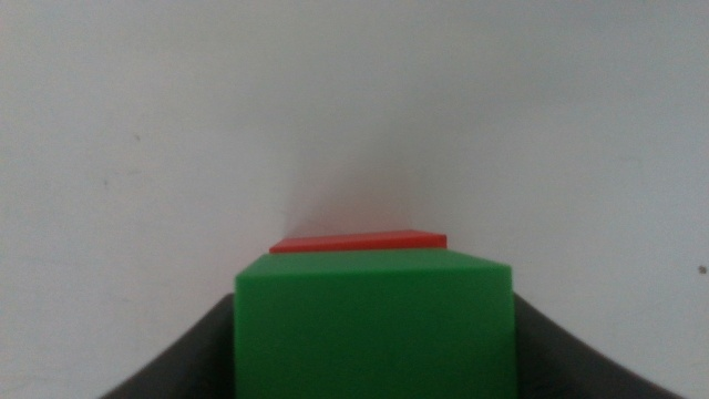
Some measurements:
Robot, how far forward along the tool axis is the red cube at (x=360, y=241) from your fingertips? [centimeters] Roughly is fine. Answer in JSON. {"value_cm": 6}
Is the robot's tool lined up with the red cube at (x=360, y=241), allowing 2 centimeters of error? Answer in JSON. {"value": true}
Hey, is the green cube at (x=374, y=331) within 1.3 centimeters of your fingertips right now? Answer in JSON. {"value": false}
